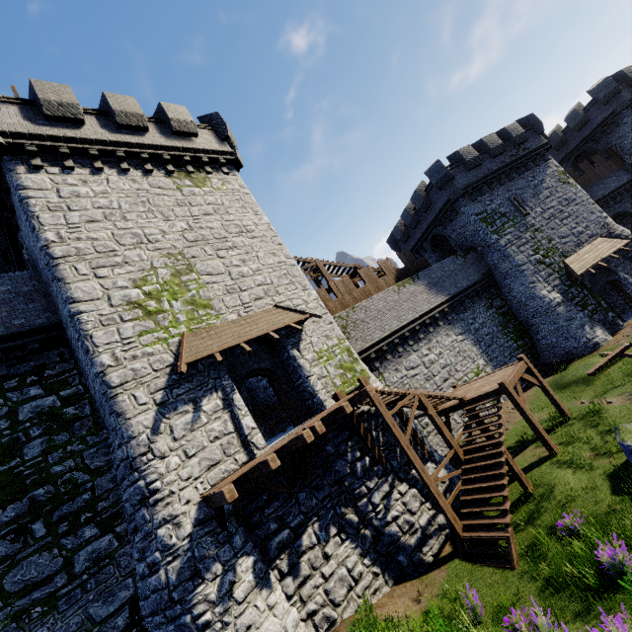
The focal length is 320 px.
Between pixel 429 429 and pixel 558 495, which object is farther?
pixel 429 429

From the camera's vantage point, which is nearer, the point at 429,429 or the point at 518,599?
the point at 518,599

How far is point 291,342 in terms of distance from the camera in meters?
13.6

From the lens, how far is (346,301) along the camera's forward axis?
19984mm

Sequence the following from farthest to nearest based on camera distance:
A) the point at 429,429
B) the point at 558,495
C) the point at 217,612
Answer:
1. the point at 429,429
2. the point at 558,495
3. the point at 217,612

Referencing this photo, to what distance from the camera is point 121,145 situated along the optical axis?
13953 millimetres

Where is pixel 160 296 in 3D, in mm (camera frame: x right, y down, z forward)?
(-5756, -713, 11695)

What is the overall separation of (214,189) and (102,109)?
5972 mm

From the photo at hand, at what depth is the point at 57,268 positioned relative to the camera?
10469 millimetres

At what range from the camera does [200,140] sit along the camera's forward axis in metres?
16.8

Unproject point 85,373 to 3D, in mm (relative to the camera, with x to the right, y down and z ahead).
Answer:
(-8027, 2011, 11000)

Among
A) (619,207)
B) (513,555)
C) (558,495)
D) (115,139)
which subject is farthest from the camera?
(619,207)

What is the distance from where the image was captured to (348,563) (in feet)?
33.3

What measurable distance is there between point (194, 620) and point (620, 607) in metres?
9.16

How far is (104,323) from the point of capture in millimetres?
10258

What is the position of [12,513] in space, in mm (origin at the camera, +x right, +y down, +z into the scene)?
(-8859, 5747, 9219)

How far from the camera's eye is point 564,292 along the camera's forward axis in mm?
22328

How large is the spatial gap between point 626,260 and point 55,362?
3536 centimetres

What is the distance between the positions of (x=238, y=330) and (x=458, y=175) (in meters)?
21.6

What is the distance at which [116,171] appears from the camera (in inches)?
536

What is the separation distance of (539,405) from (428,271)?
1050cm

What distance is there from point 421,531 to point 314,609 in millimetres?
4446
